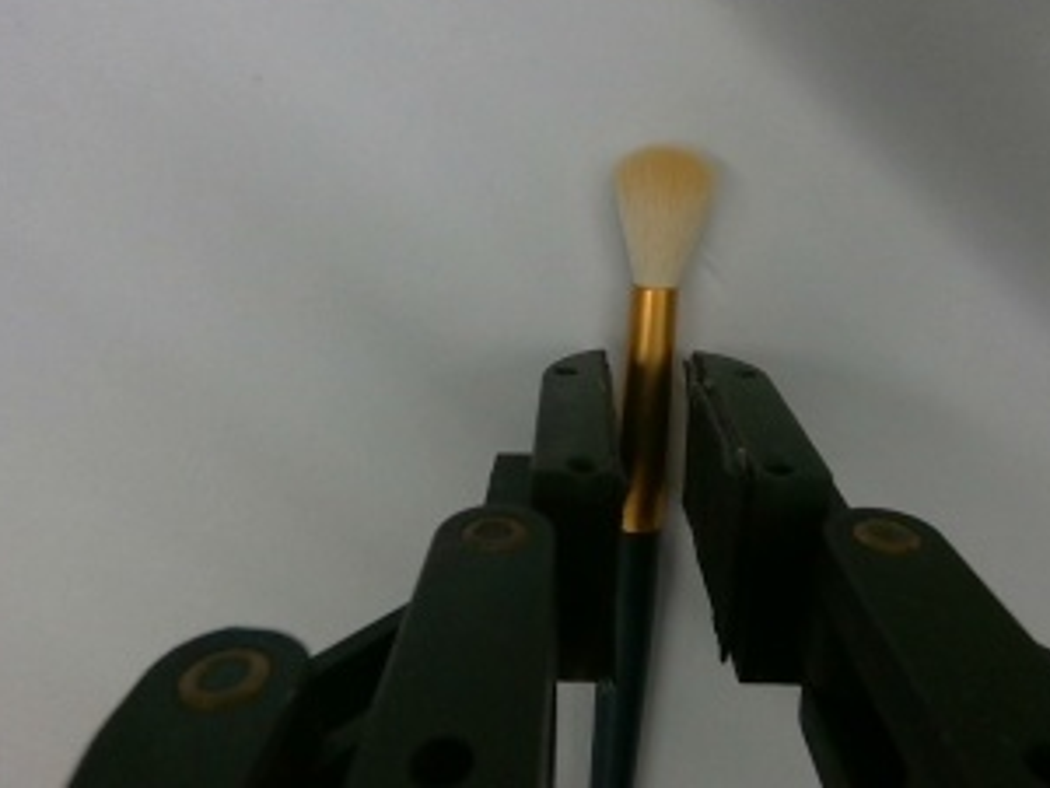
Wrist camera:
Operator: Quick check: width of the pale bristle tuft? Answer in a sentence.
Robot: I'd put it at 0.4 inches.
Operator: camera to the pale bristle tuft distance pls
Answer in a sentence.
Robot: It's about 3.9 inches away.
Operator: Can you estimate how long the pale bristle tuft is? Tell me briefly.
Robot: About 0.7 inches, I think.
